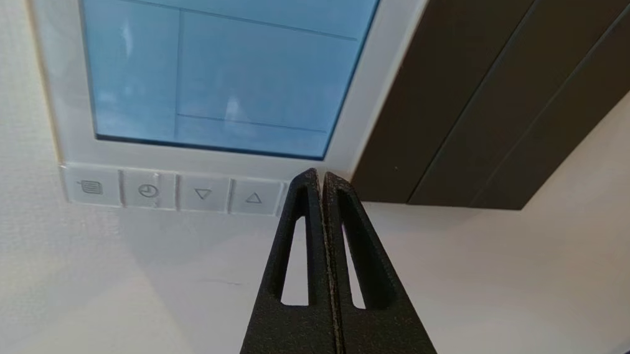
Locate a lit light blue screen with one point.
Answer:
[225, 61]

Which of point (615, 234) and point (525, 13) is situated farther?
point (615, 234)

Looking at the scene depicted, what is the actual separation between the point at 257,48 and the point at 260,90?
0.036 feet

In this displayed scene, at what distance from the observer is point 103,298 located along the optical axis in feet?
0.570

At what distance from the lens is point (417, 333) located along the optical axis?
0.079 metres

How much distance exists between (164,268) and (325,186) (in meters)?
0.092

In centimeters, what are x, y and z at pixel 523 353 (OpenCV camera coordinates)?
(15.5, 13.2, 30.4)

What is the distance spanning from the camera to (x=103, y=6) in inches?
3.23

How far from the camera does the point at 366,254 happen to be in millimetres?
103

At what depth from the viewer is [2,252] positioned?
0.477ft

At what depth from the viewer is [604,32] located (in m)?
0.120

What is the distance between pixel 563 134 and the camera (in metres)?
0.146

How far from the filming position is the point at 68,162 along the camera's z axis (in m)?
0.106

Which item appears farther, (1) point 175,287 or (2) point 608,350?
(2) point 608,350

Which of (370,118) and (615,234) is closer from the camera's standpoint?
(370,118)

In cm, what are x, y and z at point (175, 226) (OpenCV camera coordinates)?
(-5.5, 2.0, 15.4)

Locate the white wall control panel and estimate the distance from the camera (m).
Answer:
(59, 105), 0.094 m

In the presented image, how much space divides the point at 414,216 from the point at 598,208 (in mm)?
94

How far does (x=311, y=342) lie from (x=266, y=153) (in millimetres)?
56
